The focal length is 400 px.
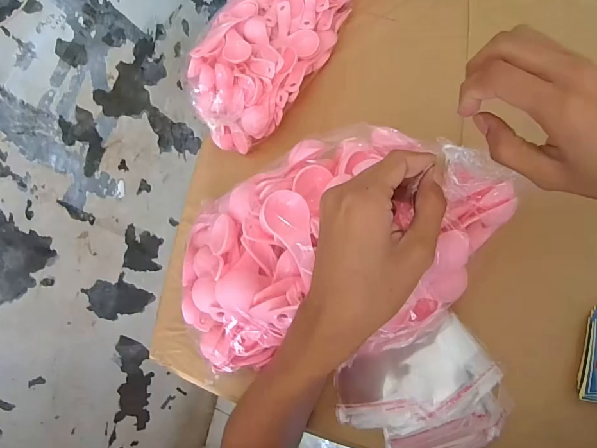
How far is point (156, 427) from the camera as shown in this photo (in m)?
1.14

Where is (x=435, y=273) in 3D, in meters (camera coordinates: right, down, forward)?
(0.102, 0.039, 0.282)

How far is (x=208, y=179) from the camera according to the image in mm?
505

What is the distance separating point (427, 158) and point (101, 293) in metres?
0.96

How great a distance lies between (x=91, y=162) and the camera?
86.6cm

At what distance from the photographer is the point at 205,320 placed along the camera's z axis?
14.44 inches

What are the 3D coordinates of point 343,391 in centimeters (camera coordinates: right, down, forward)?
(3.8, 15.3, 33.2)

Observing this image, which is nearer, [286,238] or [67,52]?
[286,238]

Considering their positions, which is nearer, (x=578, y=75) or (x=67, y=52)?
(x=578, y=75)

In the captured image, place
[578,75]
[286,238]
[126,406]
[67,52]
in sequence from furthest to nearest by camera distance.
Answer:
1. [126,406]
2. [67,52]
3. [286,238]
4. [578,75]

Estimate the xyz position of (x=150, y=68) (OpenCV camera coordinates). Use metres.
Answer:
(-0.408, -0.406, 0.948)

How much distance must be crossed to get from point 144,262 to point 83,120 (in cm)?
42.5

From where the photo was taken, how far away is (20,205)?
0.72 metres

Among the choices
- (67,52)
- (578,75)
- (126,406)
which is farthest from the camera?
(126,406)

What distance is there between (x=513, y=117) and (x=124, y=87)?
0.95m

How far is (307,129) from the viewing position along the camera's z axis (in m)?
0.46

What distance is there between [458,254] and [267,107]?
275mm

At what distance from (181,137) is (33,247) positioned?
0.53 meters

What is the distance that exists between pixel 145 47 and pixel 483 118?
982 mm

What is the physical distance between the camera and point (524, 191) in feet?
0.90

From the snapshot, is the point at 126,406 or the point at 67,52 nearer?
the point at 67,52

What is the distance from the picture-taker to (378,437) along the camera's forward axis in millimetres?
311

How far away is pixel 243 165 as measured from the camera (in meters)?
0.48
